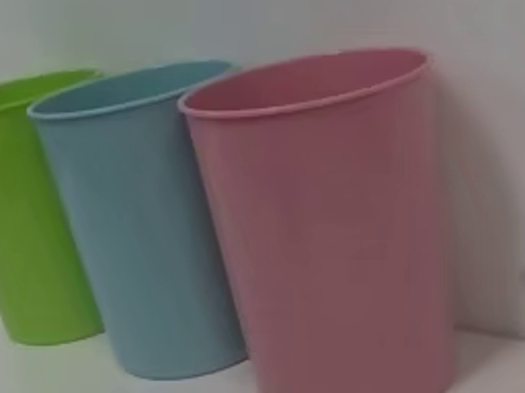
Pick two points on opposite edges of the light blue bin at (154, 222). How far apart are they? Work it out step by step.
Real size ~ 25.7 cm
Opposite edges: (132, 72), (141, 377)
Size in pixels = sqrt((141 - 132)**2 + (377 - 72)**2) = 305 px
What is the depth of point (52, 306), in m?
0.722
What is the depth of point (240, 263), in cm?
51.8
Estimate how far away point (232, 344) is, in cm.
64.0
